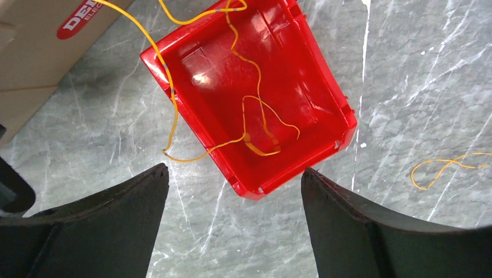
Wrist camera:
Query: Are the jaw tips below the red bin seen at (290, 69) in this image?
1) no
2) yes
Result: 2)
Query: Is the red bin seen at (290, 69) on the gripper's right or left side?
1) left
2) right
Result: 2)
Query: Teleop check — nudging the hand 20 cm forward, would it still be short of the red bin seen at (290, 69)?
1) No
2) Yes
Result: 1)
